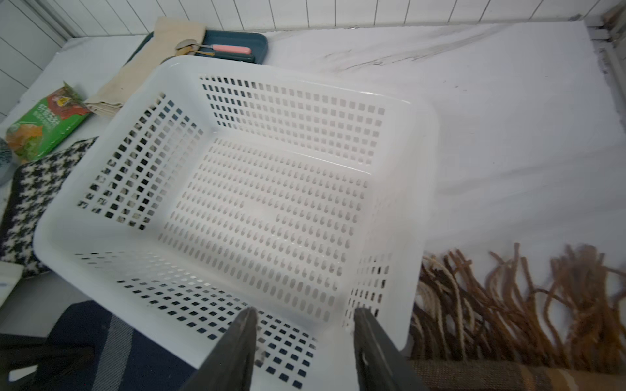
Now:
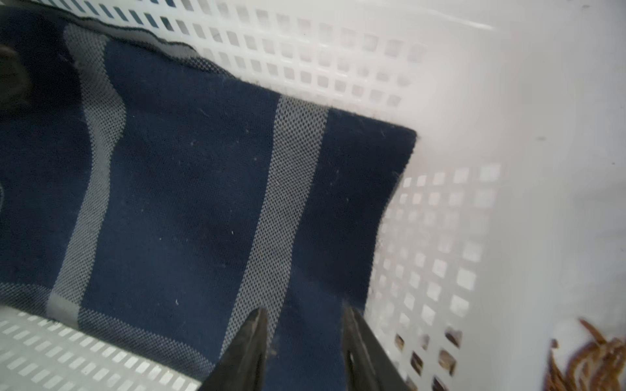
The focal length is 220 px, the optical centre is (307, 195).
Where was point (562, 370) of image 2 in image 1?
[481, 283]
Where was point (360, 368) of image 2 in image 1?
on the gripper
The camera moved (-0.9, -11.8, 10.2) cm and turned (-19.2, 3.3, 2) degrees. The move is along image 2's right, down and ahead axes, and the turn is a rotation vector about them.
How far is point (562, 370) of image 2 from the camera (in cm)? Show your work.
Match in image 1: (481, 283)
Lens distortion: small, but non-square pixels can throw off triangulation
Estimated depth ≈ 15.5 cm
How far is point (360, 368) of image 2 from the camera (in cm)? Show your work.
Match in image 1: it moves with the camera, so can't triangulate
Estimated depth ≈ 7.0 cm
